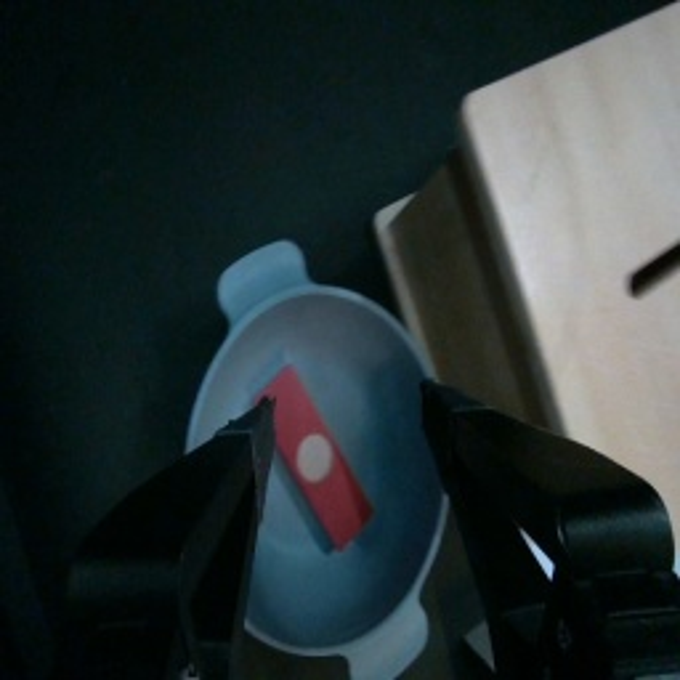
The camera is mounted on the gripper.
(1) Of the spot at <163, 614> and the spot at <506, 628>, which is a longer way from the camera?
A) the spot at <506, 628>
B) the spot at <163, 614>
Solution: A
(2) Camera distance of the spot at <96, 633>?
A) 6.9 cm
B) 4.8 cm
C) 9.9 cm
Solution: A
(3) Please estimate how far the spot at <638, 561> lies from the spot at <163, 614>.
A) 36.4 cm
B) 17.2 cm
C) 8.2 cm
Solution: C
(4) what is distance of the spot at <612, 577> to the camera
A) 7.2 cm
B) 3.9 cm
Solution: A
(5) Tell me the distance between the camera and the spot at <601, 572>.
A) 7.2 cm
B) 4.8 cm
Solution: A
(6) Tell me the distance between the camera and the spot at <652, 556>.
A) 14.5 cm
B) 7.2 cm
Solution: B
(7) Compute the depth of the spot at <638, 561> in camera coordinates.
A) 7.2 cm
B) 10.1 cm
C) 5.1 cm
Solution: A
